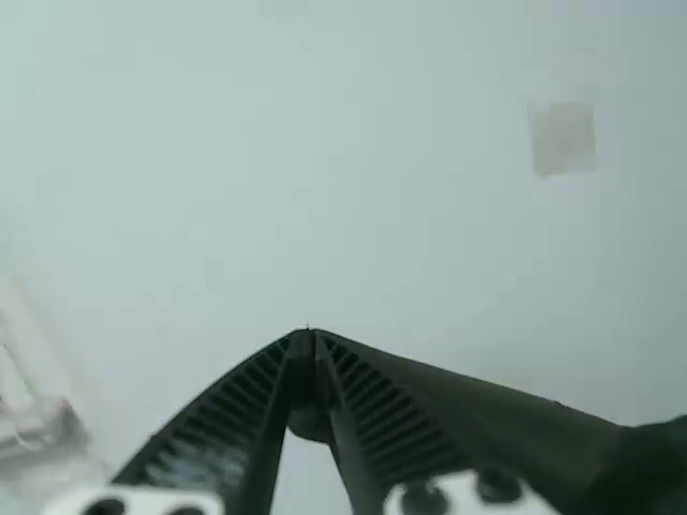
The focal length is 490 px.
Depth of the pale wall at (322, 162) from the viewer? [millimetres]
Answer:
Estimated at 387 millimetres.
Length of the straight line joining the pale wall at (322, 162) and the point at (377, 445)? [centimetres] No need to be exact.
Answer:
The distance is about 32 centimetres.
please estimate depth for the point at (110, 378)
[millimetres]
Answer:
Somewhere near 396 millimetres.
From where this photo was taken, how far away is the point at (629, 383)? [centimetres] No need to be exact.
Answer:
The depth is 52 centimetres.
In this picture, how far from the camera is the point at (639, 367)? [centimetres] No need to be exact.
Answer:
Depth: 51 centimetres.
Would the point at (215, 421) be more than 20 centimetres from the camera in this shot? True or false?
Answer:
false
